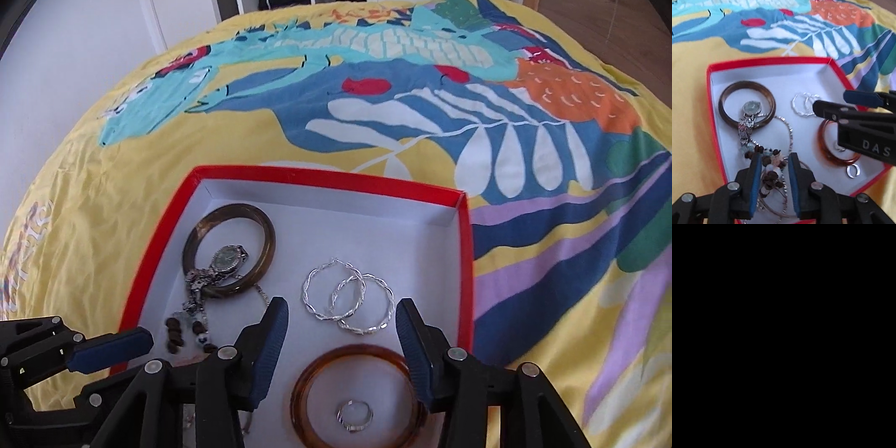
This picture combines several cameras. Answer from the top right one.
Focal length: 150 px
<question>Depth reading at the point at (725,192) in m? Digits only.</question>
<answer>0.068</answer>
<question>Determine the distance from the point at (814,128) to the watch at (751,107). In m, please. Digits only.</question>
<answer>0.089</answer>
<question>How far does the watch at (751,107) lie from the point of view of this shot in m? Digits only.</question>
<answer>0.192</answer>
<question>How far into the scene is the point at (705,132), counting from the camera in m? Digits only.</question>
<answer>0.164</answer>
<question>Guess how far the point at (754,93) is from the lens. In m, please. Digits only.</question>
<answer>0.210</answer>
<question>Under 0.37 meters from the camera, the point at (814,128)? (yes/no)</question>
<answer>yes</answer>
<question>How far is it from the point at (705,132) over to the point at (867,184) in m? Digits only.</question>
<answer>0.207</answer>
